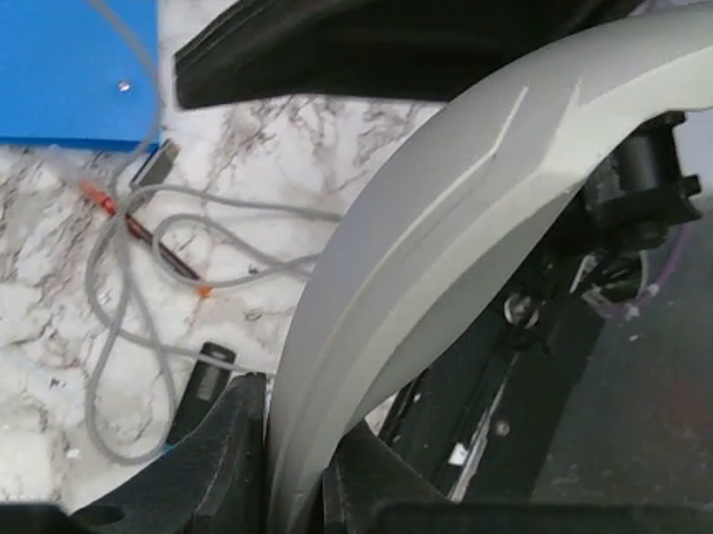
**Which object lies further away from the lens, the surface at column 90, row 424 or the surface at column 495, row 144?**
the surface at column 90, row 424

**Work out how far the surface at column 693, row 283 is from the camera's viewpoint. Say it as you would aloud.**
sixty-two centimetres

**What is the true 3D distance from the surface at column 654, row 108 to the surface at column 495, row 144? Say it as you would aloud.**
two centimetres

**Depth reading at the surface at column 586, row 457? Say it as you would aloud.**
fifty-three centimetres

**Give the depth of the surface at column 394, row 81 relative to the camera. Say it as you would aloud.**
sixteen centimetres

